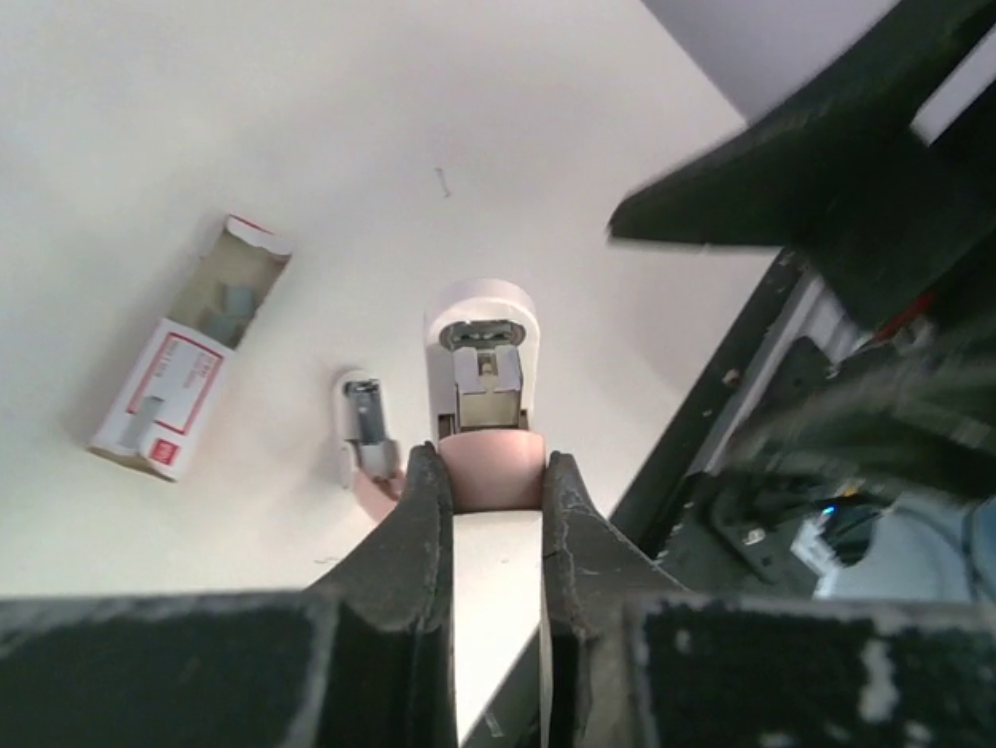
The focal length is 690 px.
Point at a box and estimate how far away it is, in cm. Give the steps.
Location: (159, 412)
Edges: (156, 328), (228, 364)
Apparent span = √((228 − 156)² + (364 − 328)²) = 80 px
Actual span ≈ 3.5 cm
Depth = focal length × actual span ÷ apparent span = 690 × 3.5 ÷ 80 = 30.2 cm
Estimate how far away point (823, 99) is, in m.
0.176
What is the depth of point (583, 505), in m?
0.109
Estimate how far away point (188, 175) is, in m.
0.361
